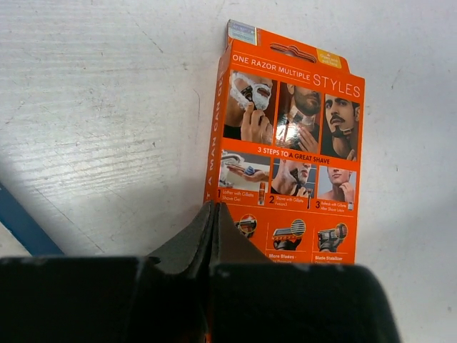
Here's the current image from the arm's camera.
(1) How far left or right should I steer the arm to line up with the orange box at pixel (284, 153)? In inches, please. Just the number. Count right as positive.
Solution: 1.5
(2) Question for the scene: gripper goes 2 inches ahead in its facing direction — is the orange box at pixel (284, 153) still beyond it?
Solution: No.
